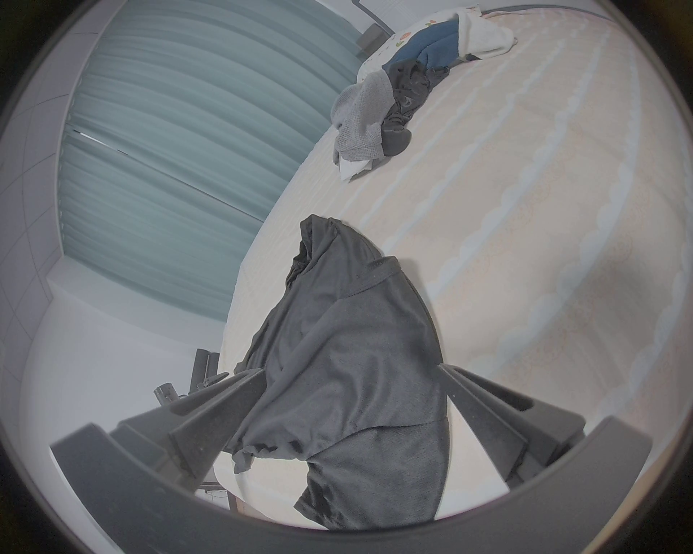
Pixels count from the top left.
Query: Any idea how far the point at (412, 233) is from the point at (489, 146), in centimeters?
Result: They're about 13.1 cm apart.
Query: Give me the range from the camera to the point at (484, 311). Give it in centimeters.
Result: 11.3 cm from the camera.
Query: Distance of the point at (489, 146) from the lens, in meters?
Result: About 0.142 m from the camera.
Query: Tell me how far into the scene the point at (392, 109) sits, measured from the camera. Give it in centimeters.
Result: Approximately 26.3 cm.
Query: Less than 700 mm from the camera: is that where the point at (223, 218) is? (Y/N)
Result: N
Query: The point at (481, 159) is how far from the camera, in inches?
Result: 5.8 in or so.
